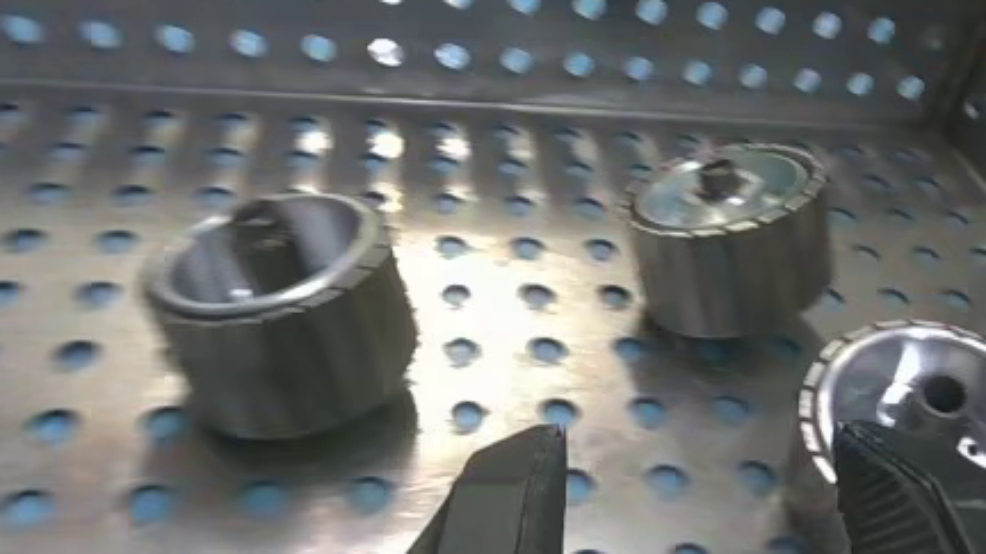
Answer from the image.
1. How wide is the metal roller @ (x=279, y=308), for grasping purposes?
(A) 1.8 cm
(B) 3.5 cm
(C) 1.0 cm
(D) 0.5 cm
(B)
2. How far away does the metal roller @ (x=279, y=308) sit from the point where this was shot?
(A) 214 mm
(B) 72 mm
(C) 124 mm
(C)
